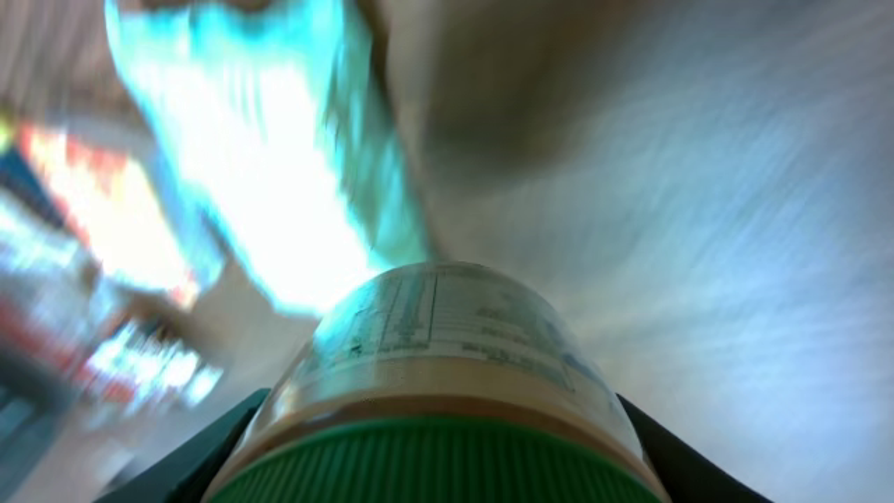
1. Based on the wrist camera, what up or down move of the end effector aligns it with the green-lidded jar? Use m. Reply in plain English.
On the wrist cam picture, the green-lidded jar is away from where the fingers aim, vertically, by 0.028 metres up.
